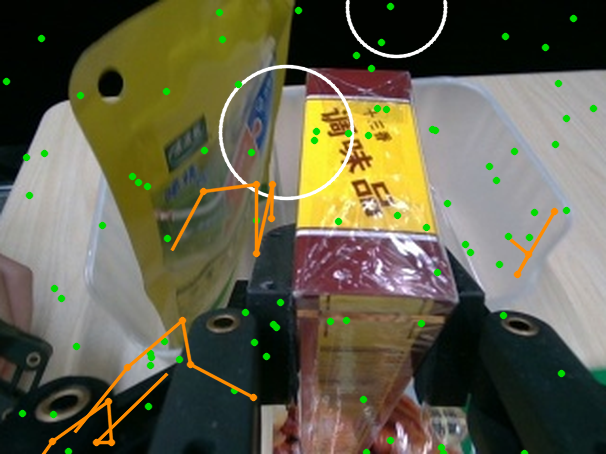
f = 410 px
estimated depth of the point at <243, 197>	8 inches
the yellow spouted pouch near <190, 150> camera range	5 inches
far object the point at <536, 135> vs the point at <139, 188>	The point at <536, 135>
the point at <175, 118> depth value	4 inches
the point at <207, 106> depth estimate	5 inches
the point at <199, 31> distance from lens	4 inches
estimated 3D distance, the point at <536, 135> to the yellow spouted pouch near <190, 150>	15 inches
